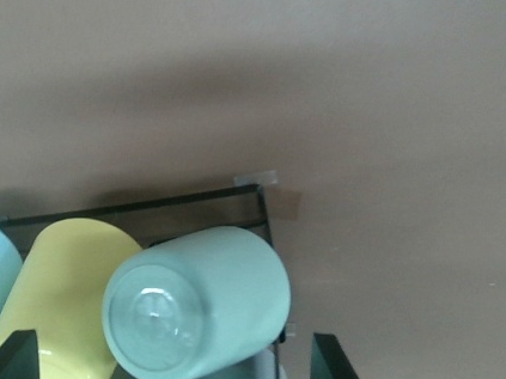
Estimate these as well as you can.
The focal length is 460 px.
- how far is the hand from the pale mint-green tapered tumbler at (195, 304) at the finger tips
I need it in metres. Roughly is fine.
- ~0.03 metres
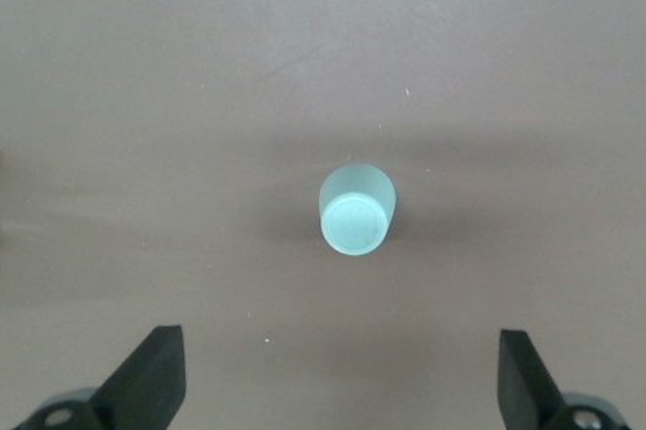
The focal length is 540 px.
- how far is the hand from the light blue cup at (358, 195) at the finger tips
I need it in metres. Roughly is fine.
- ~0.28 metres
